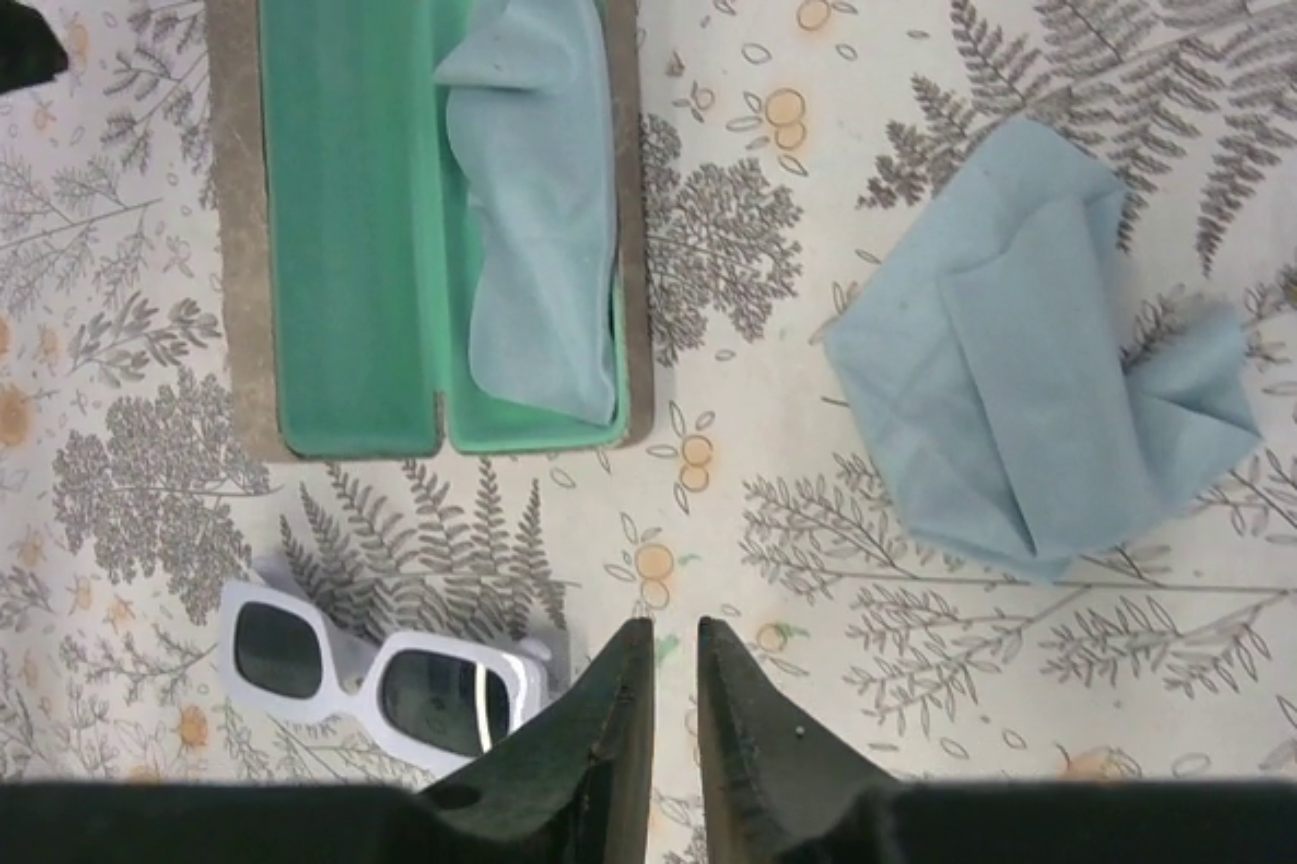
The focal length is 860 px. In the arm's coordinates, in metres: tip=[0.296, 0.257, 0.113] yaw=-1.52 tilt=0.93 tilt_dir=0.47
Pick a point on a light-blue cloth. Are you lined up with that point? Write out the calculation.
Light-blue cloth: pixel (1029, 458)
Going straight down, the gripper lands at: (847, 588)
Offset right in the image ≈ 0.048 m
Offset up in the image ≈ 0.035 m
Image right, in the arm's axes = (cos(yaw), sin(yaw)) = (cos(-1.52), sin(-1.52)) = (0.051, -0.999)
Image up, in the arm's axes = (-sin(yaw), cos(yaw)) = (0.999, 0.051)
Move = offset right * image right + offset up * image up = 0.048 * (0.051, -0.999) + 0.035 * (0.999, 0.051) = (0.037, -0.046) m
Goal = tip + move = (0.296, 0.257) + (0.037, -0.046) = (0.333, 0.211) m
Length of the move = sqrt(0.037^2 + (-0.046)^2) = 0.059 m
Lined up (within 0.02 m)? 0.059 >= 0.02, so no
